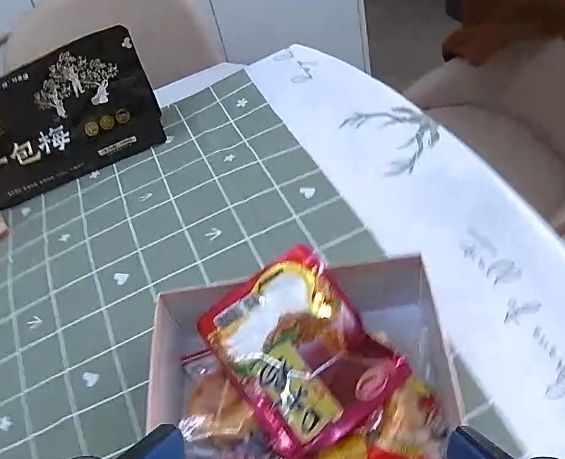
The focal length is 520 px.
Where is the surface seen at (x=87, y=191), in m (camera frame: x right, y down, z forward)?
(-0.233, -0.051, 0.603)

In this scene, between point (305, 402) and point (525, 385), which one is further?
point (525, 385)

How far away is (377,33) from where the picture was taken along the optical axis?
226.7 centimetres

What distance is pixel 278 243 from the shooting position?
48.8 cm

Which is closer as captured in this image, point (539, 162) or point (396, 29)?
point (539, 162)

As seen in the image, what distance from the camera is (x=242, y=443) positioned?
0.32 meters

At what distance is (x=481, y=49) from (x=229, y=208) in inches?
28.32

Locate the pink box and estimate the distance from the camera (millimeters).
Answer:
(166, 342), 381 millimeters

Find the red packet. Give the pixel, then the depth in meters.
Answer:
[300, 370], 0.328 meters

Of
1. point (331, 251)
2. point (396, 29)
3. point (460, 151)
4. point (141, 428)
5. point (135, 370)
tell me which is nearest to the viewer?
point (141, 428)

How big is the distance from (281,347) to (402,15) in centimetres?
237.4

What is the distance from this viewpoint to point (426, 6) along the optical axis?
7.837 feet

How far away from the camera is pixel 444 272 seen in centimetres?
43.1

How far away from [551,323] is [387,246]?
15.8 cm

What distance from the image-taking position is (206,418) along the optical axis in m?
0.34

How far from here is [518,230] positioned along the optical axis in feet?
1.43

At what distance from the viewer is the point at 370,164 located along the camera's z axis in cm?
53.5

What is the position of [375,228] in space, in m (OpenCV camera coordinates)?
(0.084, -0.002, 0.477)

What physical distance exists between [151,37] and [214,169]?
46.5 cm
